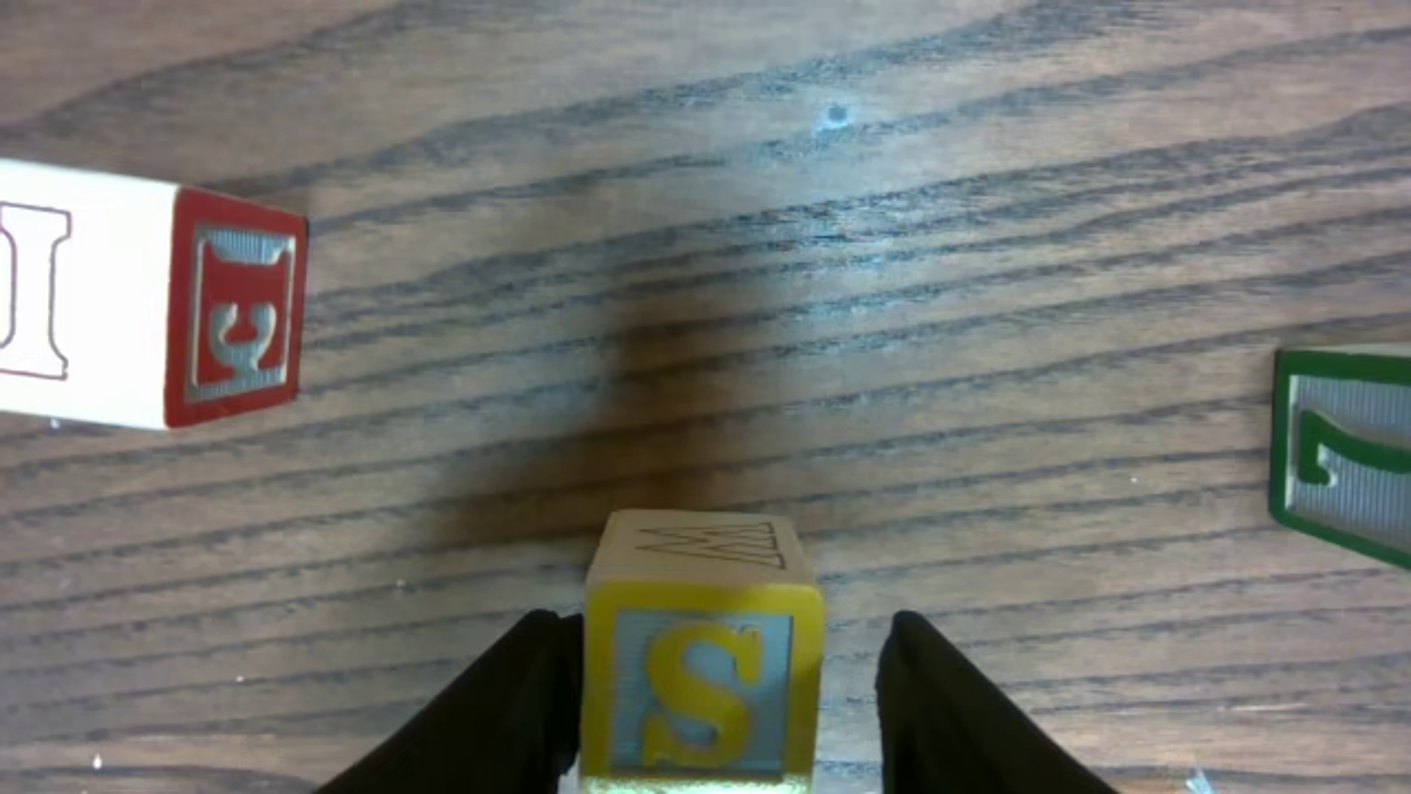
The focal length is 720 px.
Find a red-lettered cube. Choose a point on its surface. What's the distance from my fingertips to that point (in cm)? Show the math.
Where the fingertips would meet: at (700, 652), depth ≈ 9.5 cm
Red-lettered cube: at (148, 265), depth ≈ 8.3 cm
Forward = object depth − fingertip depth = 8.3 − 9.5 = -1.2 cm
Right of the fingertips ≈ -6.4 cm
Down from the fingertips ≈ -4.9 cm
Distance = √(forward² + right² + down²) = √((-1.2)² + (-6.4)² + (-4.9)²) = 8.1 cm
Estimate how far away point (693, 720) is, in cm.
8.5
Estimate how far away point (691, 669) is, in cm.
8.6
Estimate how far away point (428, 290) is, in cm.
11.3
